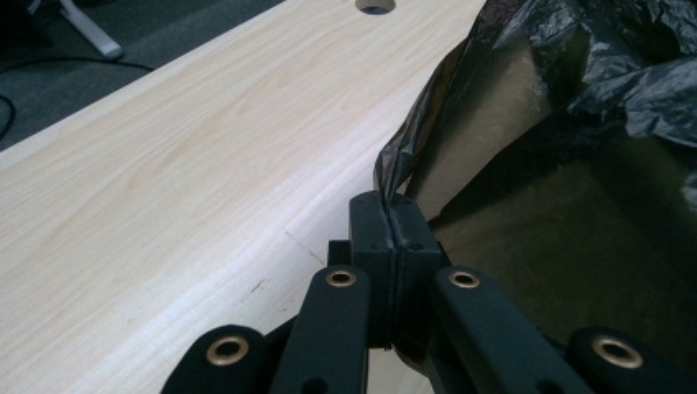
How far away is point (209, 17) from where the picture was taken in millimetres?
1563

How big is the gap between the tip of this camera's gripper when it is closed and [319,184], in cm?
18.6

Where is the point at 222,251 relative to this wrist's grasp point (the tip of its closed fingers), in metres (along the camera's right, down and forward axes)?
(-0.103, 0.035, 0.151)

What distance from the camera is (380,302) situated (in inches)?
3.23

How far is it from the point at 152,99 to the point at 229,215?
0.162 m

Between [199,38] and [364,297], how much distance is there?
169.0cm

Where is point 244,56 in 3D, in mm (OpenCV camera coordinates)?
(-110, -149, 379)

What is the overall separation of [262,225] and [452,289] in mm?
223

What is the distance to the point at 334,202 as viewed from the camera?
286 millimetres

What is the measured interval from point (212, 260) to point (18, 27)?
1.540 meters

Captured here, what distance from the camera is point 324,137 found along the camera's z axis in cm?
32.1

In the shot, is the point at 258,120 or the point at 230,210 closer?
the point at 230,210

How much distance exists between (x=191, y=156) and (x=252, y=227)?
92 millimetres

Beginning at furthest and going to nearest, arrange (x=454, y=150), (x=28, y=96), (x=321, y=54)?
(x=28, y=96) > (x=321, y=54) > (x=454, y=150)

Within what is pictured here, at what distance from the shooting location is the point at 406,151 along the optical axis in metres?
0.134

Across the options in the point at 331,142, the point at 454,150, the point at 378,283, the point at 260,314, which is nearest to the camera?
the point at 378,283

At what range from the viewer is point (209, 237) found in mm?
269

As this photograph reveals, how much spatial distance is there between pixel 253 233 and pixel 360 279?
213 millimetres

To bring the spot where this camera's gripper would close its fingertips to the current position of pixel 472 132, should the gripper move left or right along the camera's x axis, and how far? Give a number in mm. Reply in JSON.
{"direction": "right", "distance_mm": 37}

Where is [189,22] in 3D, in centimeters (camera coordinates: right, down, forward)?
(-68.5, -76.2, 154.5)

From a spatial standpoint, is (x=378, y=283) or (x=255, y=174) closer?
(x=378, y=283)

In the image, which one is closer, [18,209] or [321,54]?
[18,209]

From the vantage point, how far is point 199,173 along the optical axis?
300mm

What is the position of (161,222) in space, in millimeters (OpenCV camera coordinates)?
(-143, 20, 275)

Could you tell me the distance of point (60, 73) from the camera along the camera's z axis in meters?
1.386

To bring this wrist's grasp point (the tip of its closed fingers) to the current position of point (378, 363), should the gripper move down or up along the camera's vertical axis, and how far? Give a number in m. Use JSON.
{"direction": "down", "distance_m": 0.099}

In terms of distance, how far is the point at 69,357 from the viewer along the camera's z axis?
0.740 ft
